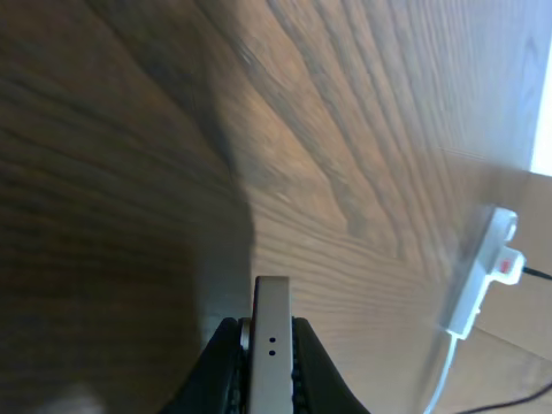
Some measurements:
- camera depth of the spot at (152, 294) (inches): 3.4
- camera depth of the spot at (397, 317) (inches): 11.4
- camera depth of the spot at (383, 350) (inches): 11.3
